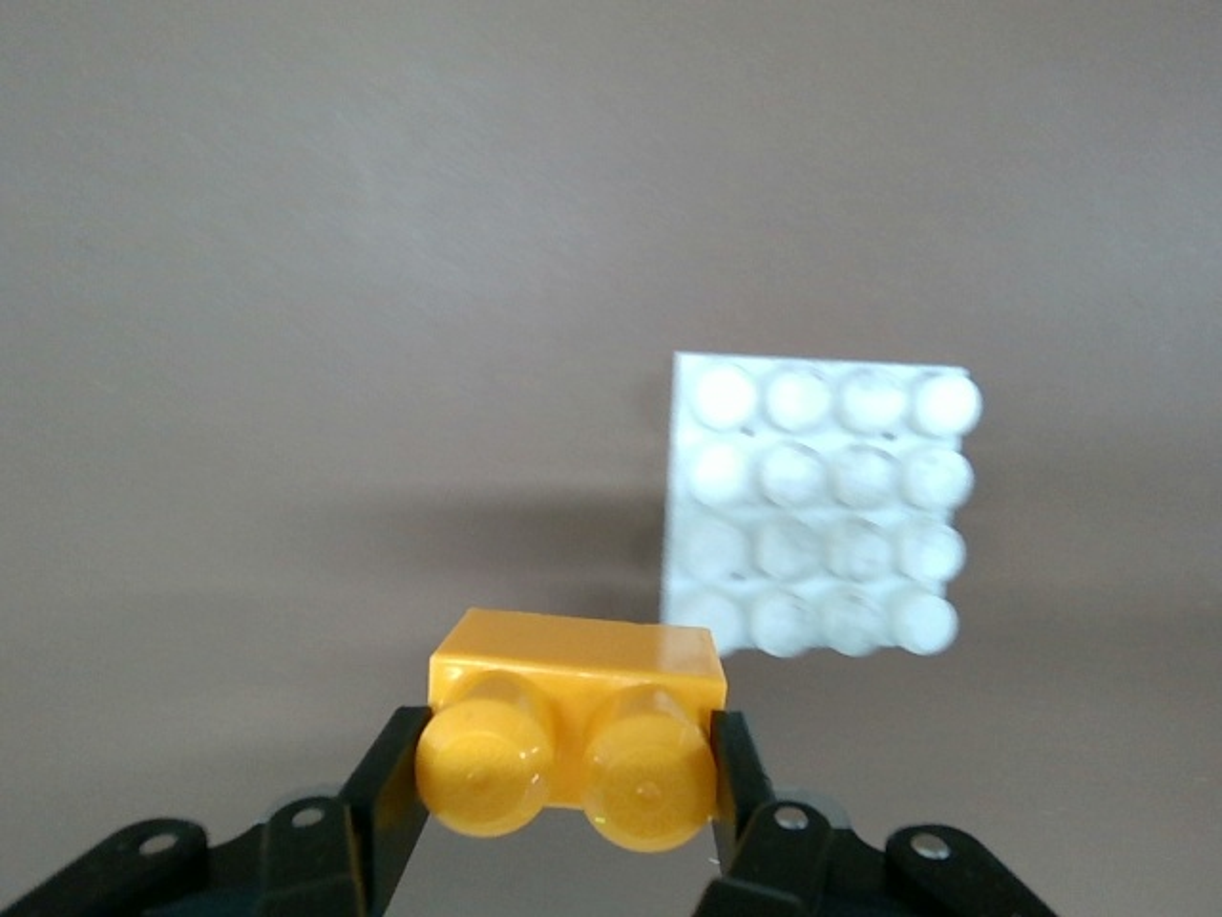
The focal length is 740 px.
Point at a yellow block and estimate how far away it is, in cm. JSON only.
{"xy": [558, 711], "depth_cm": 14.9}
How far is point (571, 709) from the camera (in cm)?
15.0
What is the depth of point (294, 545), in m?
0.30
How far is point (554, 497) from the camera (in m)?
0.31
